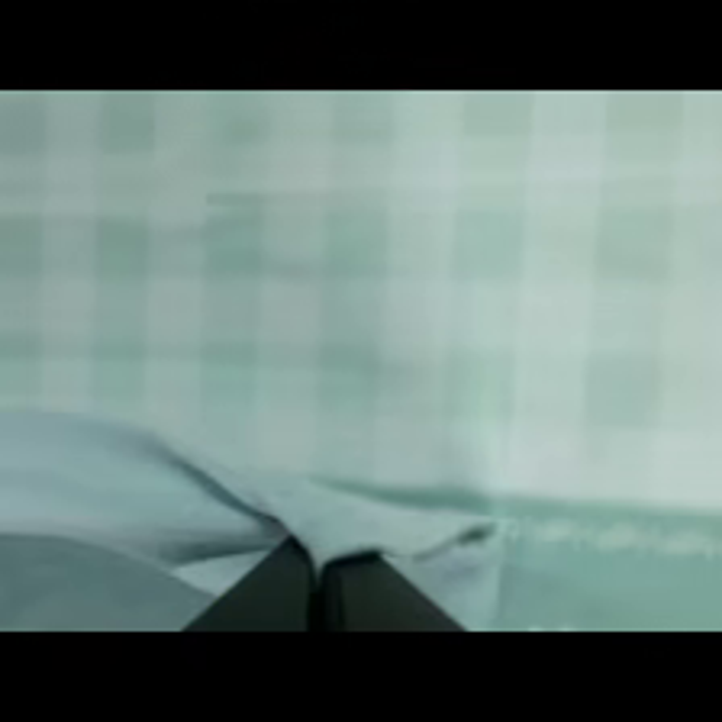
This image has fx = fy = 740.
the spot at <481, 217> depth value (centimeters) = 44
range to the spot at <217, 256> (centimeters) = 48
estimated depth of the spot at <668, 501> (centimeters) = 42
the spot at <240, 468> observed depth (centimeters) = 48
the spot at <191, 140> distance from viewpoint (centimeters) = 48
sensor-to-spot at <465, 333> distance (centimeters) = 45
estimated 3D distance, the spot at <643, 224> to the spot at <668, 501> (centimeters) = 16
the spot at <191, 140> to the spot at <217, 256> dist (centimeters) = 8
